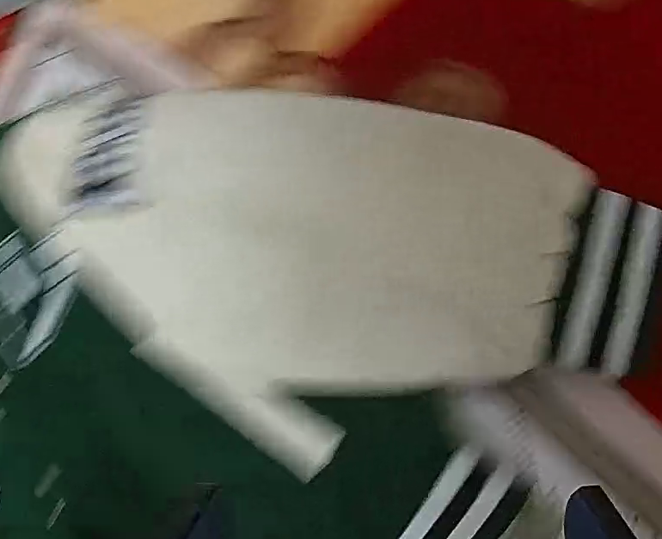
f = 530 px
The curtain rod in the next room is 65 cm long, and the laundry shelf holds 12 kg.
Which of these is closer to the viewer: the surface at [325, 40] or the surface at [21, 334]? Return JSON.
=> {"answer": "surface at [325, 40]"}
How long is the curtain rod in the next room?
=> The curtain rod in the next room is 65 cm long.
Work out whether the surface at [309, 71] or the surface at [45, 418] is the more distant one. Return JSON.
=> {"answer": "surface at [45, 418]"}
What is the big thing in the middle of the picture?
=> A cream-colored piece of fabric, seemingly a garment
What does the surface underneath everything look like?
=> It is a patterned surface with dark green and red areas and black and white stripes.
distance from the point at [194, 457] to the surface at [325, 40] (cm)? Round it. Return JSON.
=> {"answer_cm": 32}
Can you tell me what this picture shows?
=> A blurry view of a cream-colored, garment-like piece of fabric over a green and red surface with black and white stripes.
